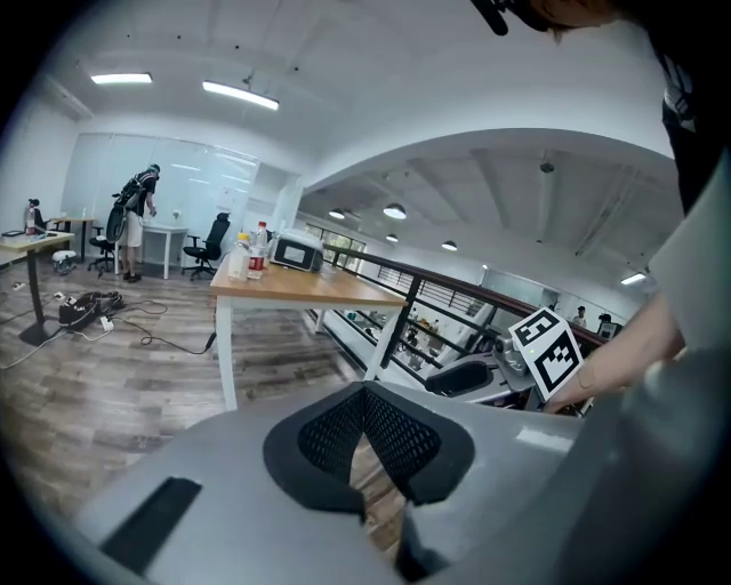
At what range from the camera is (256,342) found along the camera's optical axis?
55.23 inches

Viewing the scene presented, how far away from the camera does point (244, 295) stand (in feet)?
1.719

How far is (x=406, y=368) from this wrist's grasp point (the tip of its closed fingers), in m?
1.487

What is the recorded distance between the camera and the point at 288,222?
3.571 m

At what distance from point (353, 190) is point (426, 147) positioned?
5.137 metres

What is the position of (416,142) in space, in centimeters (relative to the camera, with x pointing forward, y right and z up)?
(129.2, 49.0, 145.2)

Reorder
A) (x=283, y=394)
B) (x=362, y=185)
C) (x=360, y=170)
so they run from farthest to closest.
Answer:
(x=362, y=185)
(x=360, y=170)
(x=283, y=394)

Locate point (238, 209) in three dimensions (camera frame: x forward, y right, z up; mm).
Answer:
(2814, -2531, 1716)

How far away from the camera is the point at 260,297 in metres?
0.562

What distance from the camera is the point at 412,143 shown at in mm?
1324

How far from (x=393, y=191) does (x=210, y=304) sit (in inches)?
224.50

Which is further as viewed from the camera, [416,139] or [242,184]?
[242,184]

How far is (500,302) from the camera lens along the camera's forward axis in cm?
85.0

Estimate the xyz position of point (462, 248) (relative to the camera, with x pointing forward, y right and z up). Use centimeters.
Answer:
(608.7, 377.3, 181.1)

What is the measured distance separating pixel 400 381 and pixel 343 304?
1.010 metres

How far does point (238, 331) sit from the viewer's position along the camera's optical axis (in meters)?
1.425

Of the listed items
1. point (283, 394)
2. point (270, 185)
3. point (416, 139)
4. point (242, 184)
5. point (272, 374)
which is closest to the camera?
point (283, 394)

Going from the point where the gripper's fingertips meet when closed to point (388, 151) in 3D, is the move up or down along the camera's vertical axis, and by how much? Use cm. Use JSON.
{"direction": "up", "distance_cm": 161.9}

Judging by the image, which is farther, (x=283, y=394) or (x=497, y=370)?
(x=283, y=394)

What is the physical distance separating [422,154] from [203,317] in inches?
109.99

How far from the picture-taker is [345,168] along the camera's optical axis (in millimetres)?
2195

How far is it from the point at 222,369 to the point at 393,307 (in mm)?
941

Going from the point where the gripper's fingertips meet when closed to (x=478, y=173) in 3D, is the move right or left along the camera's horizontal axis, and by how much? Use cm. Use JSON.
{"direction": "right", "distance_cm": 246.2}

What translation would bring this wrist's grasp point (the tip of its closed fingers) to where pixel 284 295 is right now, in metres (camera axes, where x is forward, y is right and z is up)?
(0.501, -0.304, 0.053)

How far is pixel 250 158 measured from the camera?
258.3 centimetres

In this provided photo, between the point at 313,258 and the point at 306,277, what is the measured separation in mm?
181

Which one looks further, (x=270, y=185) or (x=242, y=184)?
(x=270, y=185)
